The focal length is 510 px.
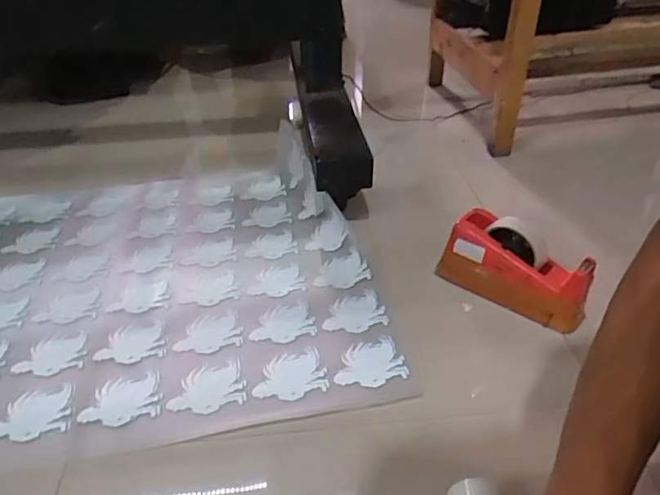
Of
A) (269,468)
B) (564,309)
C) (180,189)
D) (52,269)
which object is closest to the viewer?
(269,468)

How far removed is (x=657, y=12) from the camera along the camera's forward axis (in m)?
1.389

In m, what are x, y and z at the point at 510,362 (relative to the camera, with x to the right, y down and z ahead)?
(0.231, 0.146, 0.651)

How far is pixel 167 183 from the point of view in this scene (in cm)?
103.8

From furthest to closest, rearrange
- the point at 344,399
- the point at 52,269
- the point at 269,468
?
the point at 52,269, the point at 344,399, the point at 269,468

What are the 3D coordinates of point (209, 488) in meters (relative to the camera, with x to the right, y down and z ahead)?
(-0.122, 0.244, 0.516)

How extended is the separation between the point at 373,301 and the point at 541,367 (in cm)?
23.3

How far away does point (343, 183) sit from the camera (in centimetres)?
81.1

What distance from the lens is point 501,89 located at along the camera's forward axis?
40.04 inches

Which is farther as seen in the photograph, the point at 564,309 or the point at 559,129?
the point at 559,129

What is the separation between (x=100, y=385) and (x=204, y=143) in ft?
2.338

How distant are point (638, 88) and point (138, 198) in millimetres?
1340

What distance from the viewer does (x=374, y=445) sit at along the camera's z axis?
21.70 inches

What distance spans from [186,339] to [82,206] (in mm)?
459

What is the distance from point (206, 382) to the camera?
24.74 inches

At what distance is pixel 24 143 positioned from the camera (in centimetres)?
138.5

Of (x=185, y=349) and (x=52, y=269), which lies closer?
(x=185, y=349)

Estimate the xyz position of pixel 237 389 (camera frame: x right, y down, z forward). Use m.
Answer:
(-0.112, 0.171, 0.617)

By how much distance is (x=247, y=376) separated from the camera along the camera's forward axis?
63.3 centimetres

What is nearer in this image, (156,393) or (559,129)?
(156,393)

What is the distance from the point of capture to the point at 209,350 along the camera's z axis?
2.195ft

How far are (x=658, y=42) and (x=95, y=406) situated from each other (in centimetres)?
152.2

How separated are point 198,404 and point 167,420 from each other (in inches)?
1.51
